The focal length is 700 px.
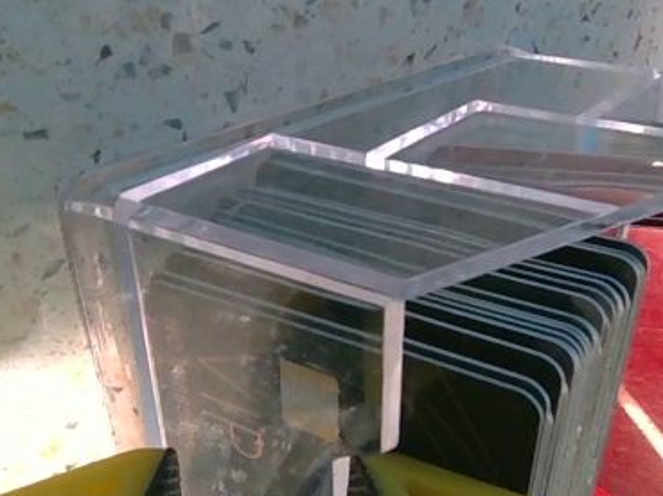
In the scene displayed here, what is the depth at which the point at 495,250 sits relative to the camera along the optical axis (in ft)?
0.268

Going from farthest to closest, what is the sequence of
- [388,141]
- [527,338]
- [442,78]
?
[442,78], [388,141], [527,338]

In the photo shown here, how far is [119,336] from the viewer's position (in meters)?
0.101

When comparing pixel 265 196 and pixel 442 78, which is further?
pixel 442 78

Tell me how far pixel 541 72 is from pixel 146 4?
0.077m

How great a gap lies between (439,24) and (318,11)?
2.9 cm

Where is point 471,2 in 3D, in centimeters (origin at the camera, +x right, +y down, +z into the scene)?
(2.6, -4.6, 13.3)

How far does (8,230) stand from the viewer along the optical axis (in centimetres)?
9.0

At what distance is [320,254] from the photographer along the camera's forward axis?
0.267 ft

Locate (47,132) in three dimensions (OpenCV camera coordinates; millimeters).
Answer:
(-37, -15, 88)

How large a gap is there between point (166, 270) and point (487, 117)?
0.193 ft

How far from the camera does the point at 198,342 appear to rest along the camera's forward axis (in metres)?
0.092

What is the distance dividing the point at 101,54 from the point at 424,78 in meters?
0.062

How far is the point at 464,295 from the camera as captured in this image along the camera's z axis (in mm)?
82

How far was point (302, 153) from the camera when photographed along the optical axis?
104 mm

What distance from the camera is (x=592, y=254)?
8.6 centimetres

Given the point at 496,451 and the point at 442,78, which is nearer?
the point at 496,451
